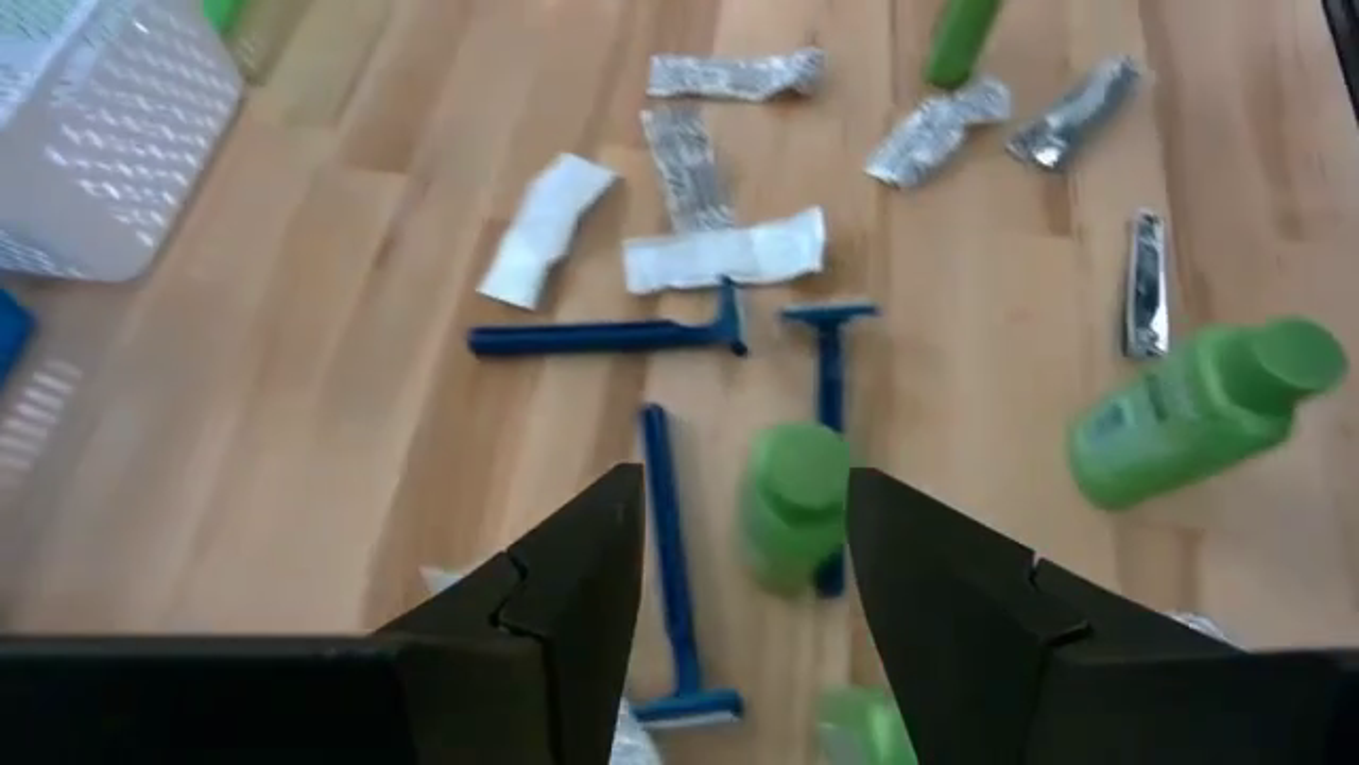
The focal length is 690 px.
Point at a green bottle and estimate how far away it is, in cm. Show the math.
Position in the image: (1200, 413)
Edges: (1175, 348), (1232, 462)
Span in pixels = √((1232 - 1175)² + (462 - 348)²) = 127 px
Physical span ≈ 3.7 cm
Depth = focal length × physical span / span in pixels = 690 × 3.7 / 127 = 20.1 cm
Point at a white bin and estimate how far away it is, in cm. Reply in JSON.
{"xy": [119, 77], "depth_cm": 26.9}
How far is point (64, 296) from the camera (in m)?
0.300
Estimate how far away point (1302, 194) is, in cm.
31.4
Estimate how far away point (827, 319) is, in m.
0.275
